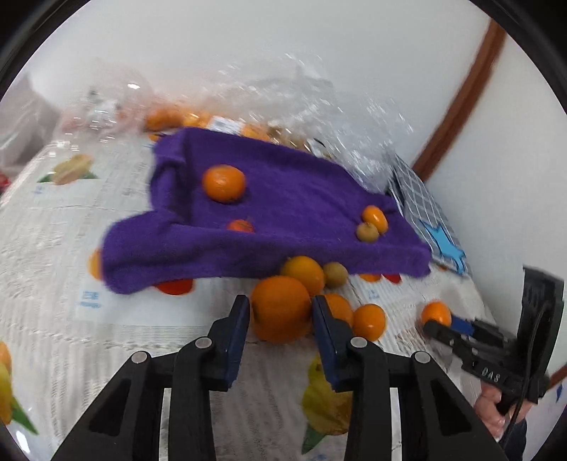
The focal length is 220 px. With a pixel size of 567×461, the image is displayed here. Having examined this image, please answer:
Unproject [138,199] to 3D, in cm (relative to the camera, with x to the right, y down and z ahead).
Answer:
(-13.6, -4.4, 17.2)

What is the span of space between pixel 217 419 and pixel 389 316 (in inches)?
7.28

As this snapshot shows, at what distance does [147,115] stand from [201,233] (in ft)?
0.91

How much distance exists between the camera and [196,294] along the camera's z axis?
0.452 ft

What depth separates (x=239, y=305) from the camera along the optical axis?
0.339 ft

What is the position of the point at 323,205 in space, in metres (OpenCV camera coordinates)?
(0.059, -0.056, 0.291)

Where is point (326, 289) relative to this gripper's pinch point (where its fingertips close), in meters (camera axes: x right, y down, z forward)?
(0.041, 0.004, 0.059)

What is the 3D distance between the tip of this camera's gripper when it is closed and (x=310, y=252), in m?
0.05

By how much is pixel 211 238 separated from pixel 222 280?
3.8cm

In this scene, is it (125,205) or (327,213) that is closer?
(125,205)

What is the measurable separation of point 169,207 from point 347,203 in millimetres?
267

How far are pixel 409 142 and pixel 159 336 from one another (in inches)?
30.63

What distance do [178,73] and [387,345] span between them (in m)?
0.54

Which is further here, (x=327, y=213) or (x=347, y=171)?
(x=347, y=171)

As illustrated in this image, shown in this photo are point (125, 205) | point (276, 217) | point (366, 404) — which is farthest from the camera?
point (276, 217)

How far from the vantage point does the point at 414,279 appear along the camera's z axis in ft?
0.87

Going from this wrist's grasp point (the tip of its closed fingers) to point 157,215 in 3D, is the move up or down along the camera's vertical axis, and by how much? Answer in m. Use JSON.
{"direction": "up", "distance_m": 0.054}

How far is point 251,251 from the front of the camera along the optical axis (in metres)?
0.15

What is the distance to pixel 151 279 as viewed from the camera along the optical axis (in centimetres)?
12.1

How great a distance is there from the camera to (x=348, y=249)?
0.18m

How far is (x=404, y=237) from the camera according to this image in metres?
0.30

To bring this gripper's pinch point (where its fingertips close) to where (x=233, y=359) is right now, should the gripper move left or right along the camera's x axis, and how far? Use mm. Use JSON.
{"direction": "left", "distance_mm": 18}

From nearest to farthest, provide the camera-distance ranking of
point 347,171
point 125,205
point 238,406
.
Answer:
point 238,406
point 125,205
point 347,171

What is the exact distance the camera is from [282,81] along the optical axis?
352mm

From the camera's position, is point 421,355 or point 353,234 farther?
point 353,234

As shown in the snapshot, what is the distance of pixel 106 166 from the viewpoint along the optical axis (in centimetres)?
18.2

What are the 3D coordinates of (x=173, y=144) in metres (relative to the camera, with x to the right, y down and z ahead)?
(-0.120, -0.113, 0.203)
